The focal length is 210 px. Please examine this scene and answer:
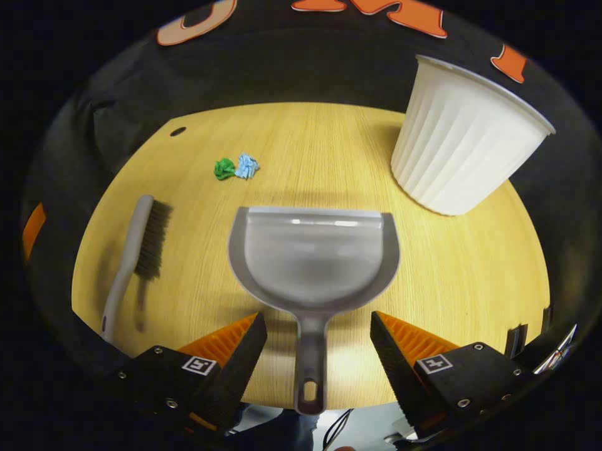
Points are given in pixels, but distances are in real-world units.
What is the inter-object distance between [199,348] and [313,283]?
149mm

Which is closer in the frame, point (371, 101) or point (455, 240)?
point (455, 240)

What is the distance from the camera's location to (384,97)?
17.33 inches

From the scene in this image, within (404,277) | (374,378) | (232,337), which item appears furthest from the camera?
(404,277)

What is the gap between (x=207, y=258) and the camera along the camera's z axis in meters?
0.241

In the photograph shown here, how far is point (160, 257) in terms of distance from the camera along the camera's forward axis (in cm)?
24.4

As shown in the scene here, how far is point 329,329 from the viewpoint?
19.0cm

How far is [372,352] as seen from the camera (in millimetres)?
172

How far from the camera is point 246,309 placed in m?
0.204

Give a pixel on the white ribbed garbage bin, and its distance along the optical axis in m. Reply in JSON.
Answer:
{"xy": [464, 145], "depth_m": 0.156}

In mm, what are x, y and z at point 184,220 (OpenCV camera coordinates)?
(-175, -12, 276)

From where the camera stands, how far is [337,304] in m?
0.194

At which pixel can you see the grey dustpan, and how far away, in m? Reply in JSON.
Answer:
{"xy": [315, 257], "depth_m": 0.232}

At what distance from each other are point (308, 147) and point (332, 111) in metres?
0.214

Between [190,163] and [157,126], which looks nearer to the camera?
[190,163]

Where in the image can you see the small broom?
[129, 257]

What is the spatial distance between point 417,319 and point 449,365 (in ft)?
0.537

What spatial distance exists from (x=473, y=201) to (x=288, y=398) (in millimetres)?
373

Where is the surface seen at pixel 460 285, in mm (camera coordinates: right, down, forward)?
(215, 86, 205)

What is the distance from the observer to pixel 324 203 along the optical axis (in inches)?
11.14
